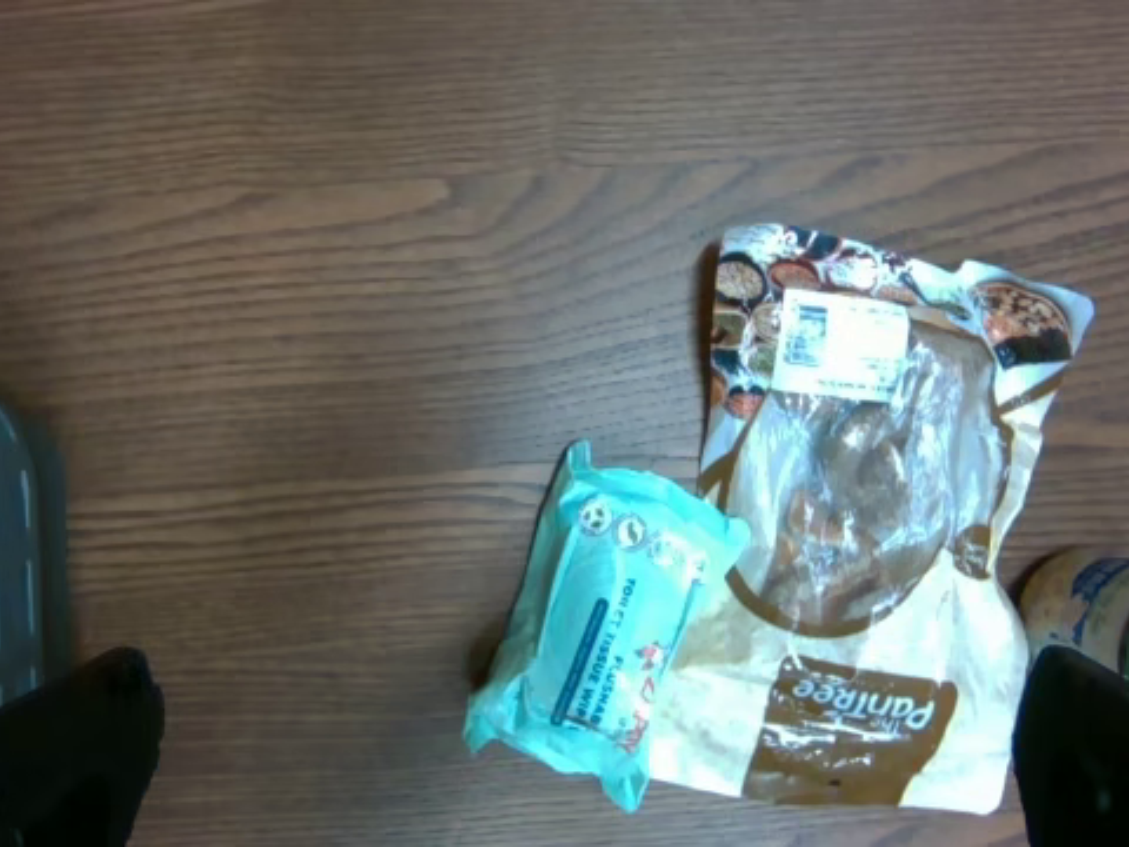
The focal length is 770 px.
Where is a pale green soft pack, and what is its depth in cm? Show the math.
Location: (638, 549)
Edge pixels: (546, 764), (664, 479)
Span in pixels = sqrt((664 - 546)**2 + (764 - 479)**2) = 308 px
Actual span ~ 11.7 cm
Distance = focal length * actual span / span in pixels = 770 * 11.7 / 308 = 29.2 cm
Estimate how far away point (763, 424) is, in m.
0.304
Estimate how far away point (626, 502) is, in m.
0.297
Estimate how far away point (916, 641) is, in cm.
29.0
